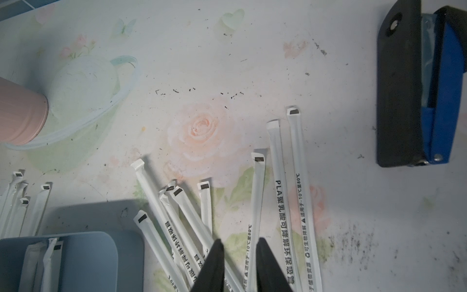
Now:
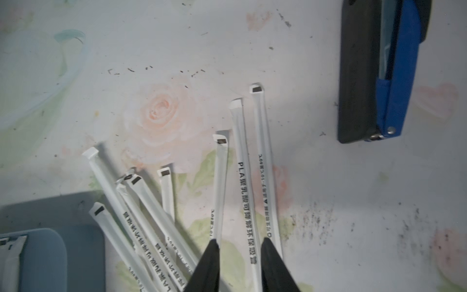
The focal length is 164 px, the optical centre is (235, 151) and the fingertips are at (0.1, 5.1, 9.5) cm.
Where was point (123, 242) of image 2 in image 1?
[163, 250]
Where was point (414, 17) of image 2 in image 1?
[457, 49]
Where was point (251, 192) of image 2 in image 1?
[288, 210]
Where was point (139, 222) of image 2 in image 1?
[178, 231]
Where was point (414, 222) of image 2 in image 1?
[465, 254]
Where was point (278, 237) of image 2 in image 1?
[316, 258]
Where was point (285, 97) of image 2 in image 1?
[321, 120]
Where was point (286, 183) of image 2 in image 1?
[323, 203]
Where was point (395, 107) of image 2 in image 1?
[441, 135]
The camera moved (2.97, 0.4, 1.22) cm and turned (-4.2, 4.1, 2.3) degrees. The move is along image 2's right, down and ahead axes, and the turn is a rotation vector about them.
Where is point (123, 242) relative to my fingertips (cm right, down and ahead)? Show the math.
Match in image 1: (163, 250)
Lens distortion: small
Corrected for the turn = (163, 250) rotated by (4.2, -4.1, -2.3) degrees = (156, 240)
Parallax in x = 156 - 123 = 33 px
Pixels from centre = 156 - 235 = -79 px
Depth = (focal length × move right - pixels from centre × move ahead) / parallax = (164 × 2.97 - (-79) × 1.22) / 33 = (487.08 - (-96.38)) / 33 = 583.46 / 33 = 17.7 cm
Right of the camera ≈ -12.1 cm
Down from the camera ≈ 9.2 cm
From the fingertips = (right, down, depth) - fingertips = (-12.1, 9.2, 17.7) - (0.1, 5.1, 9.5) = (-12.2, 4.1, 8.2) cm
If I closed now, would that point be between the fingertips? no
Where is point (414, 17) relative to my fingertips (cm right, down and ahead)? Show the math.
Match in image 1: (457, 49)
Lens distortion: small
Corrected for the turn = (457, 49) rotated by (4.2, -4.1, -2.3) degrees = (432, 33)
Parallax in x = 432 - 414 = 18 px
Pixels from centre = 432 - 235 = 197 px
Depth = (focal length × move right - pixels from centre × move ahead) / parallax = (164 × 2.97 - 197 × 1.22) / 18 = (487.08 - 240.34) / 18 = 246.74 / 18 = 13.7 cm
Right of the camera ≈ 15.0 cm
Down from the camera ≈ -10.4 cm
From the fingertips = (right, down, depth) - fingertips = (15.0, -10.4, 13.7) - (0.1, 5.1, 9.5) = (14.9, -15.5, 4.2) cm
If I closed now, would that point be between the fingertips? no
